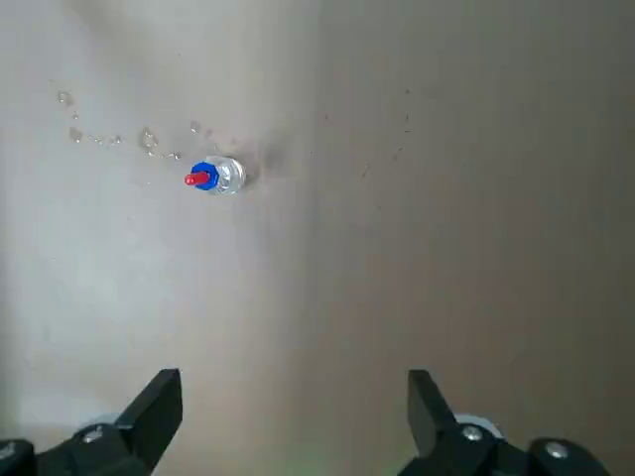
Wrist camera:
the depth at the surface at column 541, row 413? Around 0.616 metres
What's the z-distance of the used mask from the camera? I'd need a view that shows the used mask, and this one doesn't.
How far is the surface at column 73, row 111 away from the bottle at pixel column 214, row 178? Around 0.302 metres
